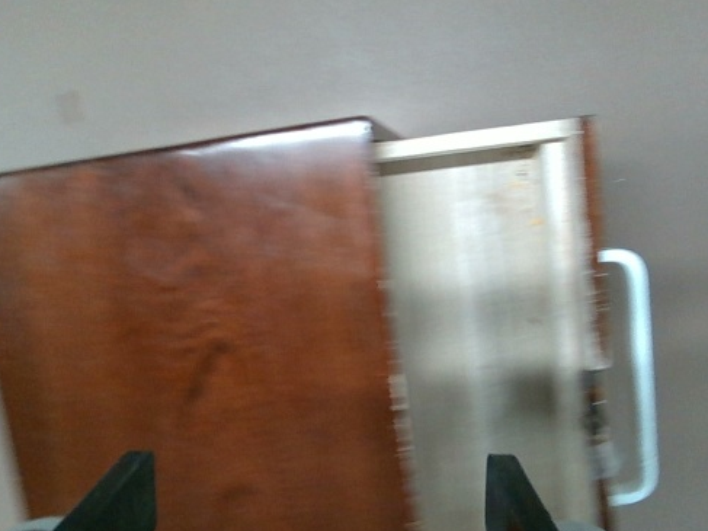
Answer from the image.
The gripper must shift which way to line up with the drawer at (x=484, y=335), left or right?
Right
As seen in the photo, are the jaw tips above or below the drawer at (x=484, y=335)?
Below
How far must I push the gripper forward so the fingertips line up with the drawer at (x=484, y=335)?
About 22.4 cm
